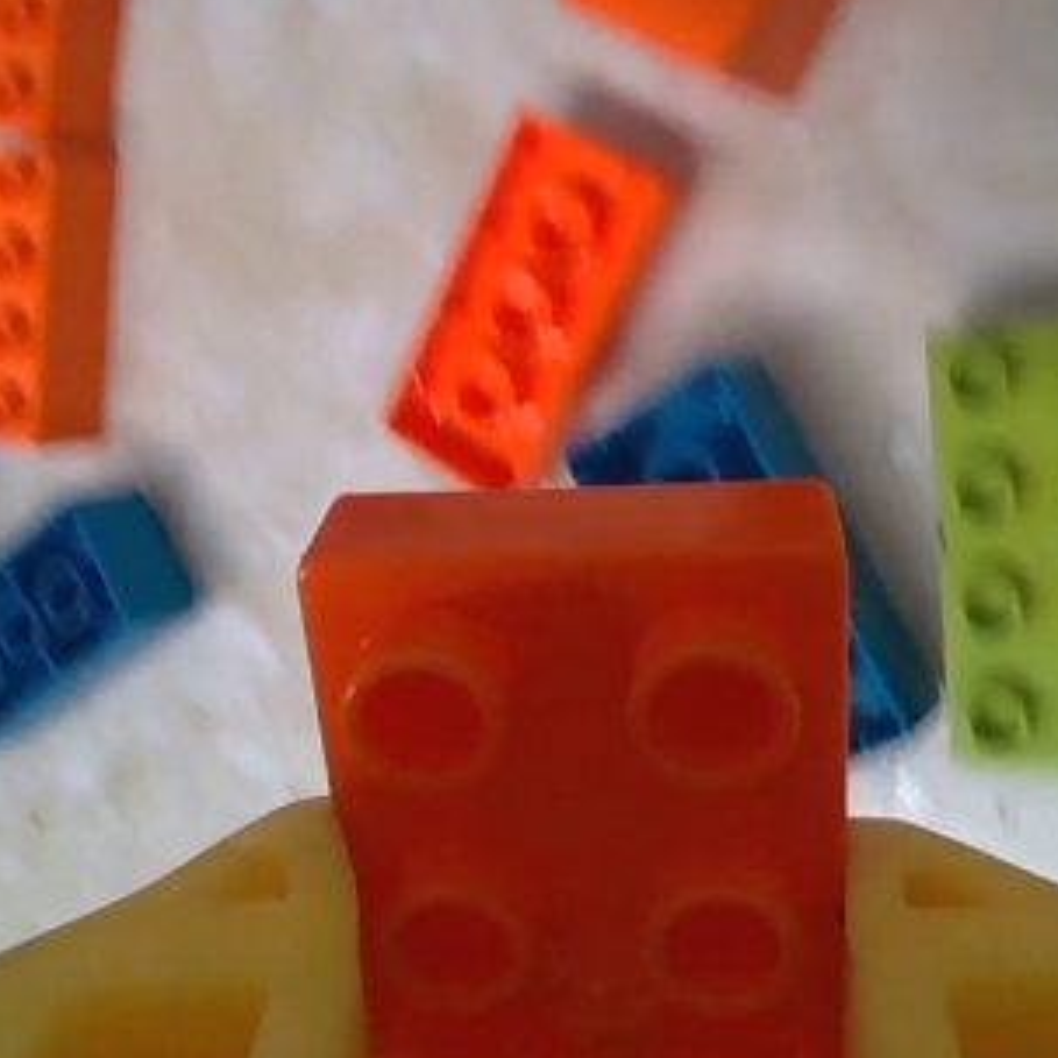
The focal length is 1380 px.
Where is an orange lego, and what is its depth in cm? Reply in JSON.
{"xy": [584, 693], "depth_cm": 8.1}
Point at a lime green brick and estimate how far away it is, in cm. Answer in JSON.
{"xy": [1049, 413], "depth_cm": 19.0}
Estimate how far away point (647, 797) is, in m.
0.082
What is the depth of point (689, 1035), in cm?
8.5
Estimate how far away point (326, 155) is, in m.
0.271
